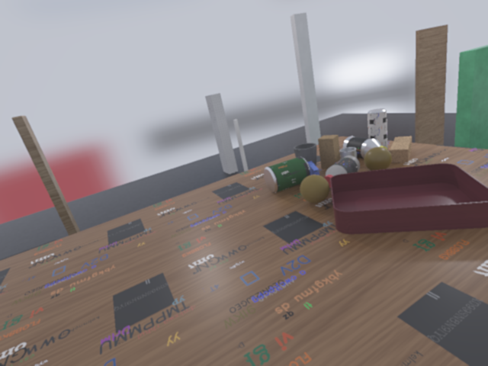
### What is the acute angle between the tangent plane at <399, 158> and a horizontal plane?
About 90 deg.

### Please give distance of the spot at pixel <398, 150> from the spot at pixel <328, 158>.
About 19 cm.

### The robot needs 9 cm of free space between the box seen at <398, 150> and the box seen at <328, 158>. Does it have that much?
Yes.

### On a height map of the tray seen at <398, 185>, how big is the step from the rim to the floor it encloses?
About 5 cm.

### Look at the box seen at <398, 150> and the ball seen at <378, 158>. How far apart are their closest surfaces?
About 3 cm.

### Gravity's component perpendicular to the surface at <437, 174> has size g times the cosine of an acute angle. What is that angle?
About 90 deg.

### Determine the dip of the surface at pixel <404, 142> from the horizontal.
About 0 deg.

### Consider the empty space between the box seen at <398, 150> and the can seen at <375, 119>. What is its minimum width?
About 2 cm.

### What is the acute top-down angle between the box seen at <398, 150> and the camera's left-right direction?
About 57 deg.

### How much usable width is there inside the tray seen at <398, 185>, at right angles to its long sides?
About 19 cm.

